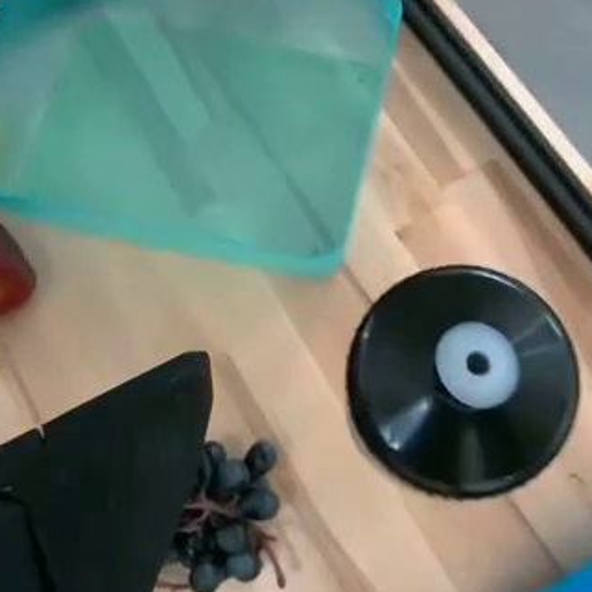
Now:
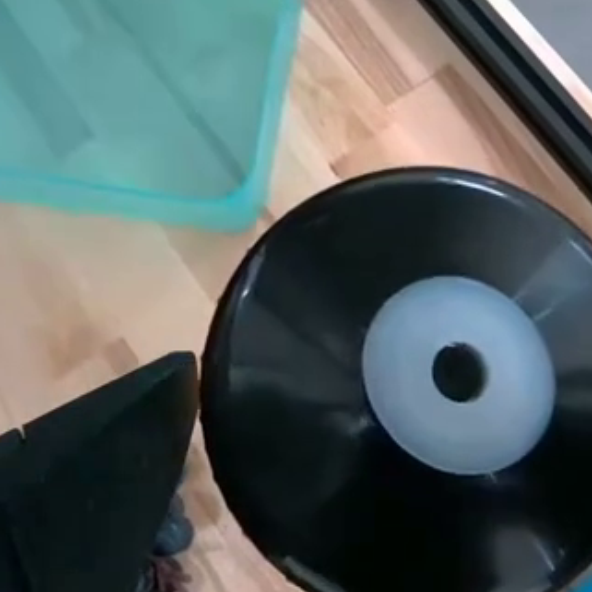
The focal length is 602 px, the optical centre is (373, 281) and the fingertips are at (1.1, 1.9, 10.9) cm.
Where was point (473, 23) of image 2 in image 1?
[514, 129]
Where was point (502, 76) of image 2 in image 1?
[535, 171]
